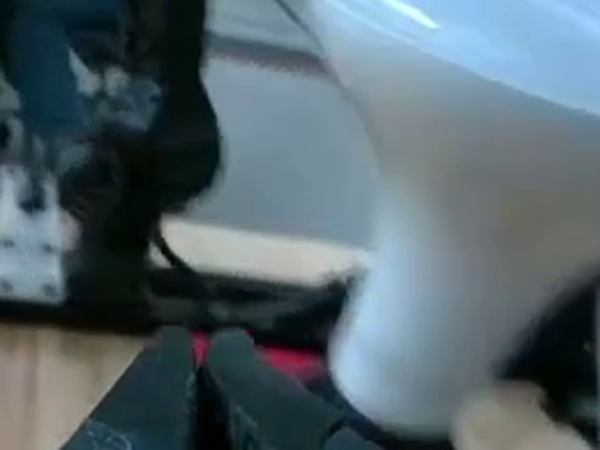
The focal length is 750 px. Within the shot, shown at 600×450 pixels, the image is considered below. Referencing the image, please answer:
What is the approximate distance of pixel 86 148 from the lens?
1.566 feet

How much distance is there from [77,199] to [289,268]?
254mm

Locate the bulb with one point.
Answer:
[587,114]

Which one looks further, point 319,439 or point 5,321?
point 5,321

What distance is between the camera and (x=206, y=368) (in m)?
0.089

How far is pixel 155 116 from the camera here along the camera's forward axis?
0.460m

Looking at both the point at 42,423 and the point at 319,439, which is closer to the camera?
the point at 319,439

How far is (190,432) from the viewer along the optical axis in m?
0.076

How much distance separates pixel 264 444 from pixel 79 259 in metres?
0.471

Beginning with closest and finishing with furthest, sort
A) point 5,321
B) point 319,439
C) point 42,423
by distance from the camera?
1. point 319,439
2. point 42,423
3. point 5,321

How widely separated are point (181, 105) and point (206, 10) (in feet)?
0.194

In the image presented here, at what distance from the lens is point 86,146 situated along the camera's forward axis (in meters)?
0.477

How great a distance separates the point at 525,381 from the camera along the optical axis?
0.657 metres

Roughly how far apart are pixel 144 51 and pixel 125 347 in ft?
0.678

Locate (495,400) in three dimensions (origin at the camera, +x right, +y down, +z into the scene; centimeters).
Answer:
(14.5, 13.5, 62.0)

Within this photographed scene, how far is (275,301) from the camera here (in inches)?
23.98

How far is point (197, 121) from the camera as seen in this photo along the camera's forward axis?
1.557 ft

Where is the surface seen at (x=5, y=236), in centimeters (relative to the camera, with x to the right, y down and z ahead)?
(-22.7, 0.9, 55.0)
